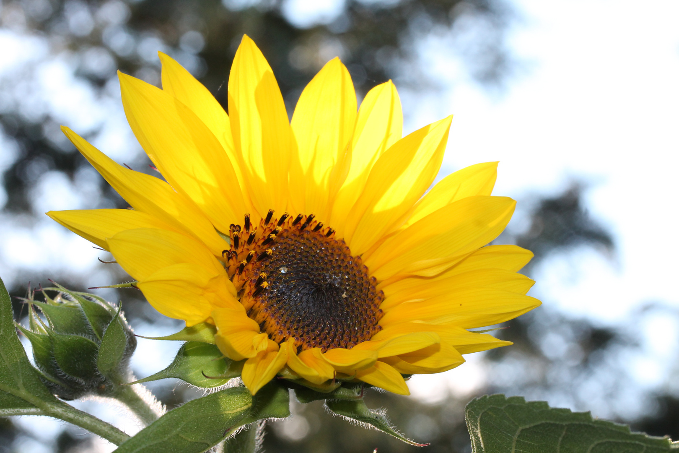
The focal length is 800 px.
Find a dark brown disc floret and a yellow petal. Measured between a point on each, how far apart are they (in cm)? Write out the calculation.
Dark brown disc floret: pixel (303, 282), depth ≈ 24.3 cm
Yellow petal: pixel (259, 128), depth ≈ 23.0 cm
Difference in the image plane ≈ 4.7 cm
Depth difference = 24.3 - 23.0 = 1.3 cm
Distance = sqrt(difference in the image plane^2 + depth difference^2) = sqrt(4.7^2 + 1.3^2) = 4.9 cm
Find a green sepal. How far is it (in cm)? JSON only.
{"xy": [198, 366], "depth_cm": 19.0}
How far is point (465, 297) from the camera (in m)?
0.22
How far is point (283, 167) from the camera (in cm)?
23.5
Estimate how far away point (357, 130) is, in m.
0.24
